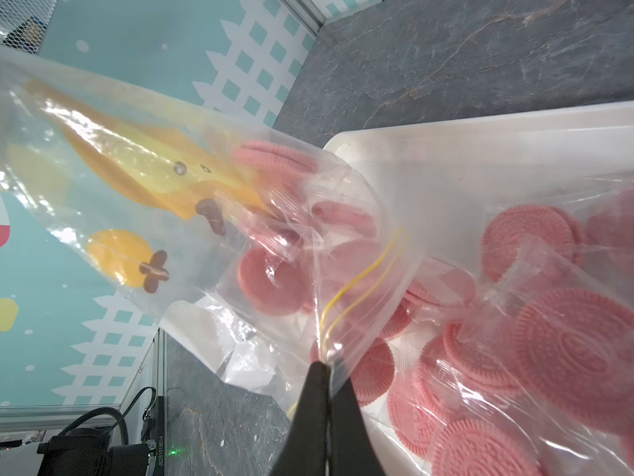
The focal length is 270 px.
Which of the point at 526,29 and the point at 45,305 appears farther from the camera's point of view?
the point at 45,305

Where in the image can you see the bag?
(155, 185)

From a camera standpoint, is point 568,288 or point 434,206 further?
point 434,206

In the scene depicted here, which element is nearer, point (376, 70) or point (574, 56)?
point (574, 56)

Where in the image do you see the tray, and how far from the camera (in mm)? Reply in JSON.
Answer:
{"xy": [443, 157], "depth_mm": 211}

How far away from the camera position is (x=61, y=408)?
0.657 meters

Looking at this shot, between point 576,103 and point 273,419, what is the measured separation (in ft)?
1.106

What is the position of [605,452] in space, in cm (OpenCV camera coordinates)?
(10.7, 7.4, 9.8)

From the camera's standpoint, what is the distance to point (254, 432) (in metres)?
0.287

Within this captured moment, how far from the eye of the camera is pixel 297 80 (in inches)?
20.58

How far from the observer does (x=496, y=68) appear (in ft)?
0.669

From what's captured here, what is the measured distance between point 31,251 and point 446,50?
746 millimetres

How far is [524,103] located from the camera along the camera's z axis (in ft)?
0.589

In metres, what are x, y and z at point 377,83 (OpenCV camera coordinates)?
(0.074, -0.176, 0.318)

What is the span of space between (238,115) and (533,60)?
1.750 feet

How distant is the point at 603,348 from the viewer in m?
0.098

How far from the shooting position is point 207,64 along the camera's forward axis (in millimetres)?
524

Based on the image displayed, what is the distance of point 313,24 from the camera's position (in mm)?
558

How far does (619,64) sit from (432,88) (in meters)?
0.127
